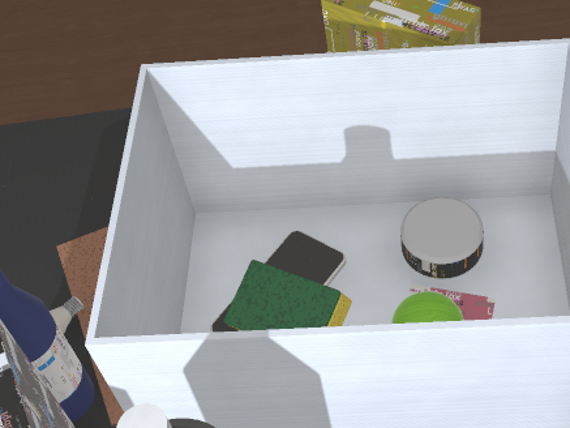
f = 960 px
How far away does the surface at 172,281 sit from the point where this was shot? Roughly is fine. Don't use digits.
ninety-six centimetres
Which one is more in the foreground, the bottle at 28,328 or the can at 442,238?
the bottle
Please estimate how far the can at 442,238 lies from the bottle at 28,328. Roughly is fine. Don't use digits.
forty centimetres
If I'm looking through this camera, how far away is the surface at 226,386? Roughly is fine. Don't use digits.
seventy-six centimetres
